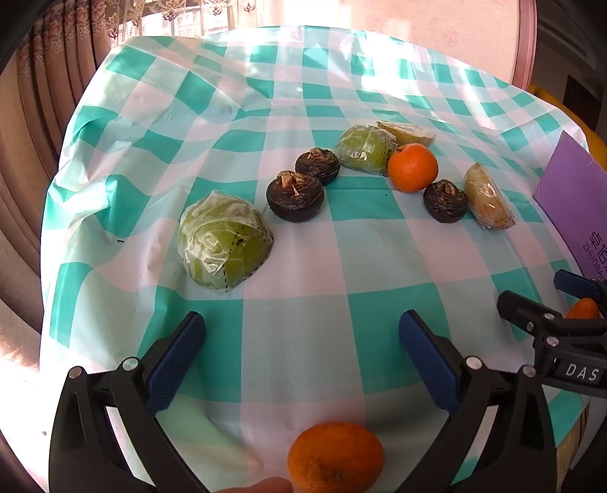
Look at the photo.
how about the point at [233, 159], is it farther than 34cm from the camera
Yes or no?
No.
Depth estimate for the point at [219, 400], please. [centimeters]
8.8cm.
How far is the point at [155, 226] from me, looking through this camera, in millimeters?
142mm.
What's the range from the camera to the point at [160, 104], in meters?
0.210m.
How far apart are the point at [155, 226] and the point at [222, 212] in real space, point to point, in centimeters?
6.5cm.
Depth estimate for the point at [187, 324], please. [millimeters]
94mm.
